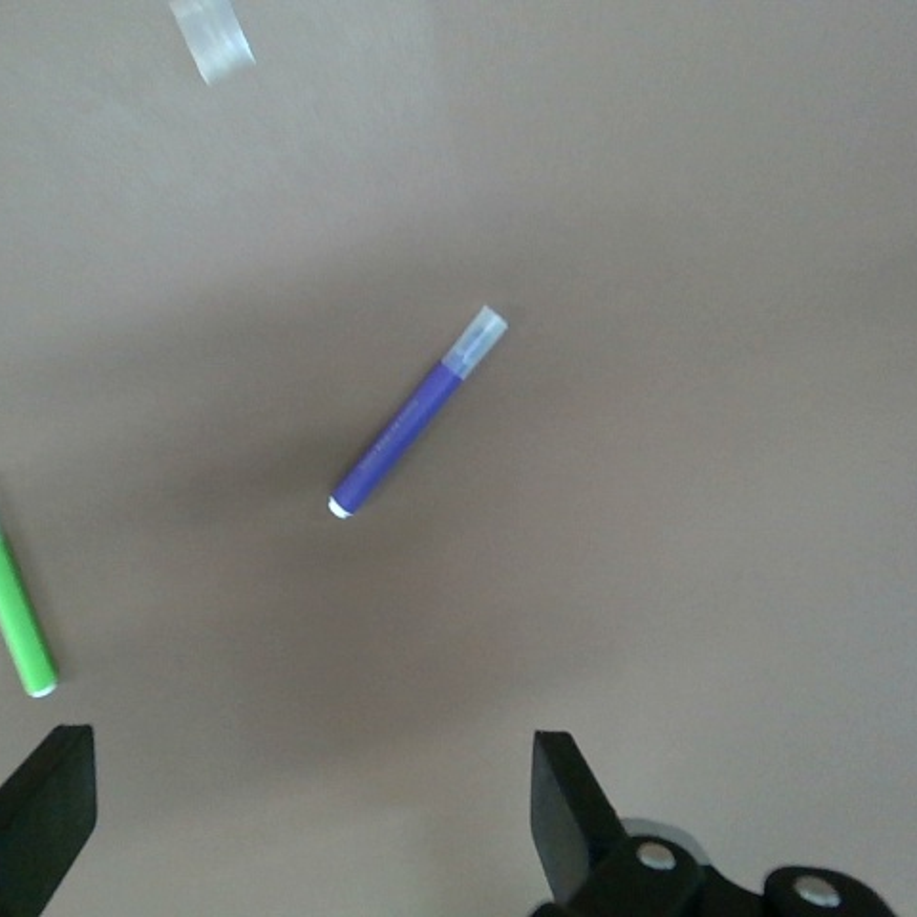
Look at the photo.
**From the camera's view, the space between the green pen at pixel <0, 587> and the purple pen at pixel <413, 415> lies on which side of the purple pen at pixel <413, 415>, right or left?**
Left.

**Would denying that the purple pen at pixel <413, 415> is to the left of the green pen at pixel <0, 587> be a mistake?**
No.

